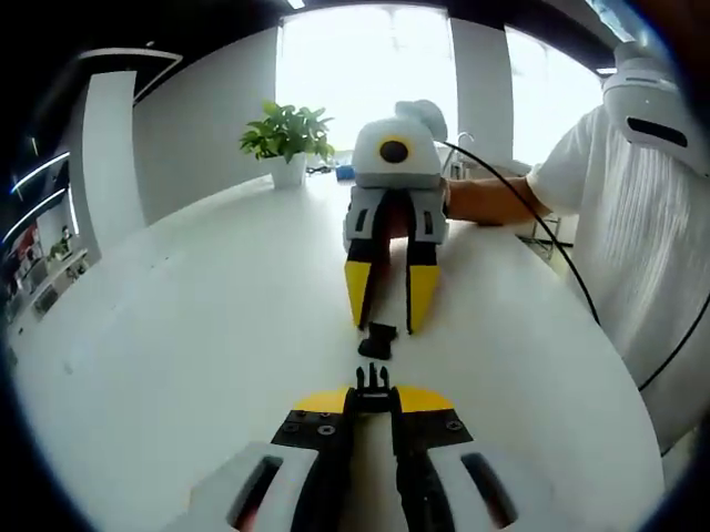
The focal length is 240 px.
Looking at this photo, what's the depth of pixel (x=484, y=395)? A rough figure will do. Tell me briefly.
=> About 121 mm.
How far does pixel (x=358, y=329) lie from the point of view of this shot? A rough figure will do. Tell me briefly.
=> It's 180 mm away.
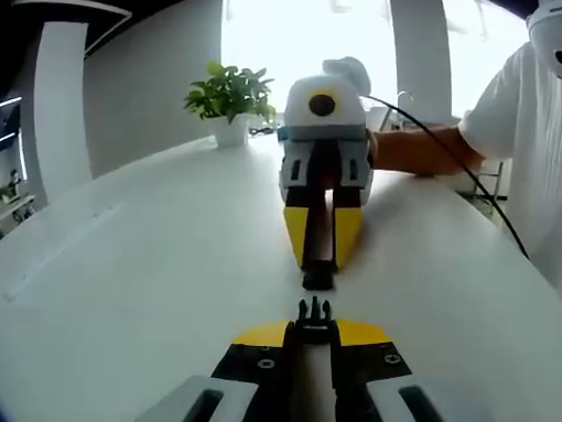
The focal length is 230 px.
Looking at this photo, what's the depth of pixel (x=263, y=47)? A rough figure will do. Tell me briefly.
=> About 1863 mm.
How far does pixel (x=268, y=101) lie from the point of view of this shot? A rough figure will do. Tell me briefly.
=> It's 825 mm away.
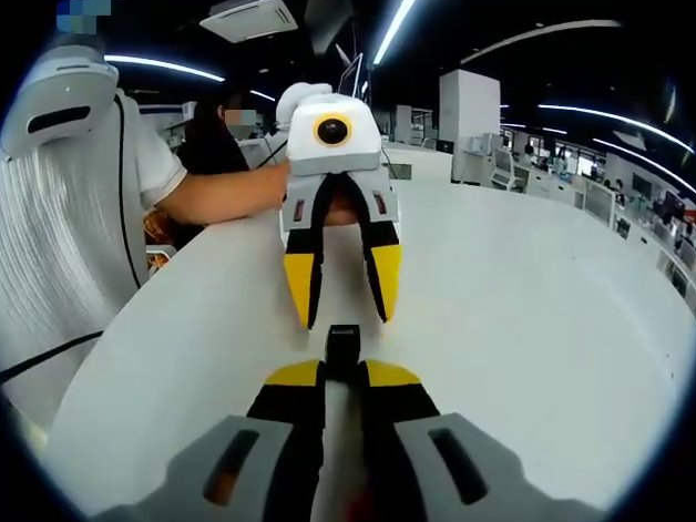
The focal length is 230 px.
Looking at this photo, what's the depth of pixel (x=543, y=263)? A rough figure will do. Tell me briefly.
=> About 231 mm.
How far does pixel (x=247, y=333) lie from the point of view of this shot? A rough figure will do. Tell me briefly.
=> It's 155 mm away.
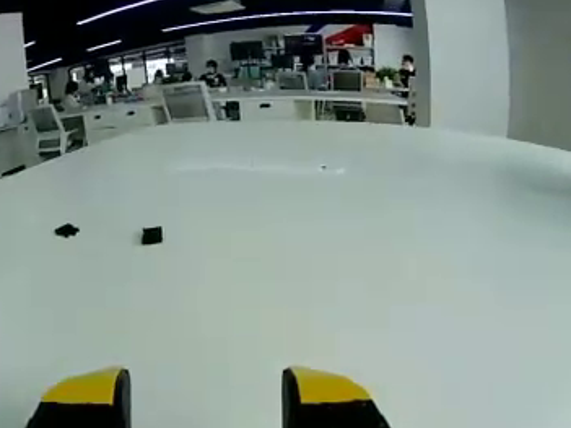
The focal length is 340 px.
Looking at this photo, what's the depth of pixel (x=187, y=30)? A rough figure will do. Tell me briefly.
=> About 4546 mm.
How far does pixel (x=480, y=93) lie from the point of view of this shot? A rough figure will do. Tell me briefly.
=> It's 2147 mm away.
